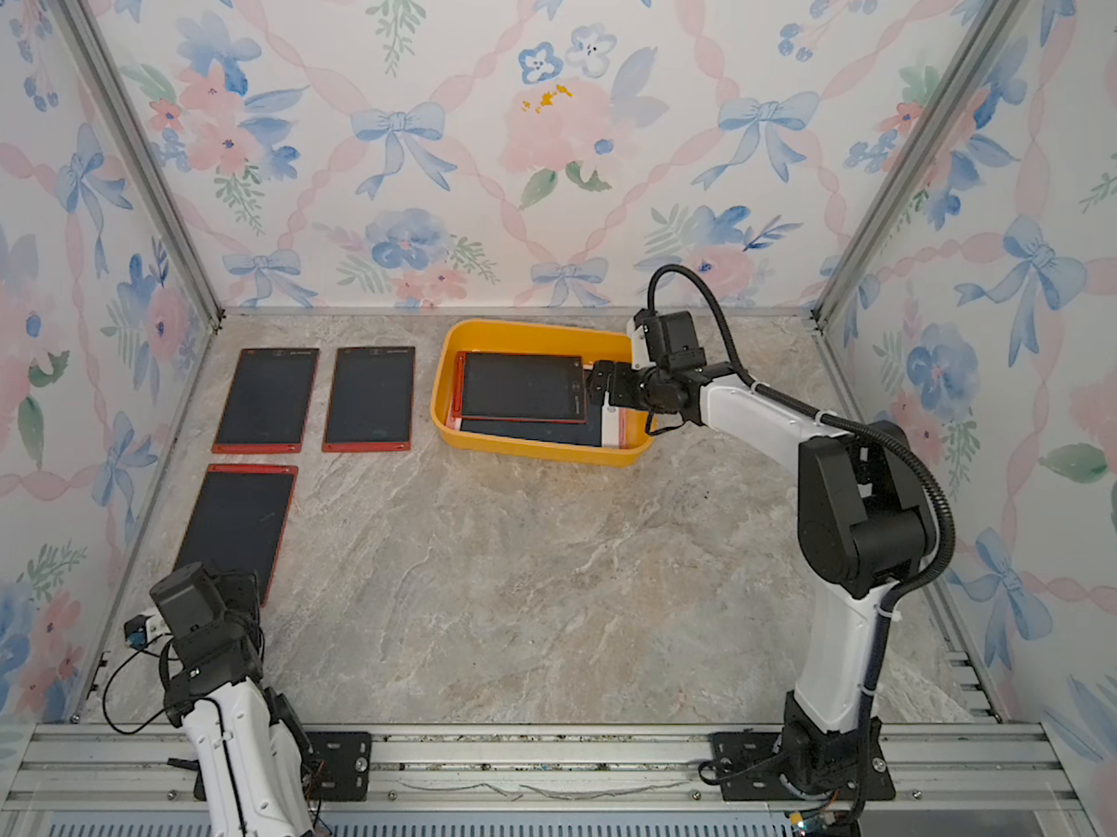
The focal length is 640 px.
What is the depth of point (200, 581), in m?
0.673
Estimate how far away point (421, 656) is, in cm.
83.5
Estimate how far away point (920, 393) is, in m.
1.007
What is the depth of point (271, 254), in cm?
116.3
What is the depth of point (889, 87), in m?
0.934
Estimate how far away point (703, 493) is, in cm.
99.4
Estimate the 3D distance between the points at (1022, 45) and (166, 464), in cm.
136.9
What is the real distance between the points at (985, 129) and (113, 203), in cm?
124.2
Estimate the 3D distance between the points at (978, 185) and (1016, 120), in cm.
8.8
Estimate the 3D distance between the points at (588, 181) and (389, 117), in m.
0.336
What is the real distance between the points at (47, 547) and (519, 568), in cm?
60.9
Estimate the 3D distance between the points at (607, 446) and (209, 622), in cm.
62.2
